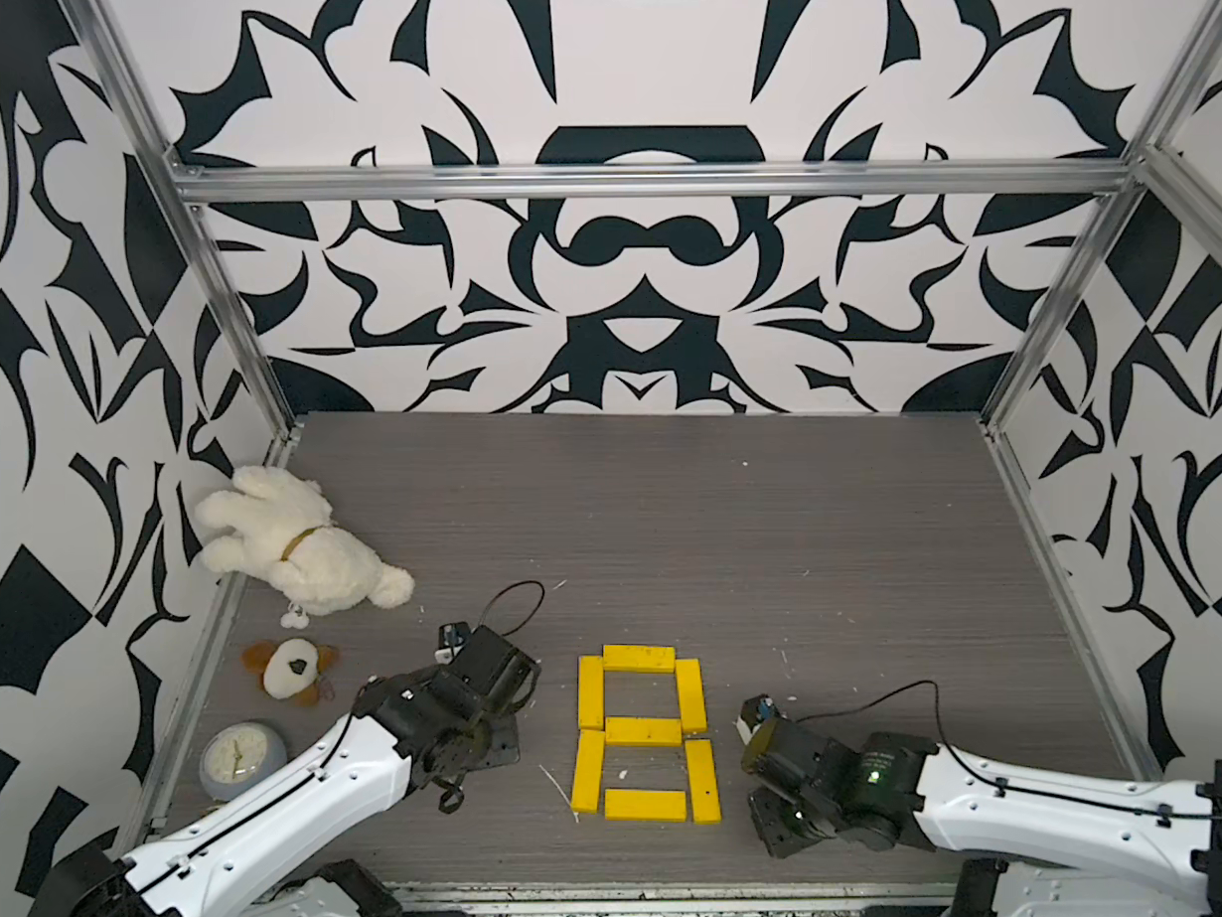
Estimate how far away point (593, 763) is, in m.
0.873
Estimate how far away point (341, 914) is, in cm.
62.4
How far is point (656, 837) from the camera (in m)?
0.834
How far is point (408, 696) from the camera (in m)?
0.595
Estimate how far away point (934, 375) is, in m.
1.218
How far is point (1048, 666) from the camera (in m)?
0.969
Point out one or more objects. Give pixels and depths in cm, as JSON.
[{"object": "white plush teddy bear", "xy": [273, 523], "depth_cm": 96.9}, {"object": "small brown white plush toy", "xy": [291, 670], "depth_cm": 91.9}]
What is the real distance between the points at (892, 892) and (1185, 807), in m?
0.425
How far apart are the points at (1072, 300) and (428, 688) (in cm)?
102.3
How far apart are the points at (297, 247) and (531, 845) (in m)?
0.822
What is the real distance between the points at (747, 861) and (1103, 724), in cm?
48.0
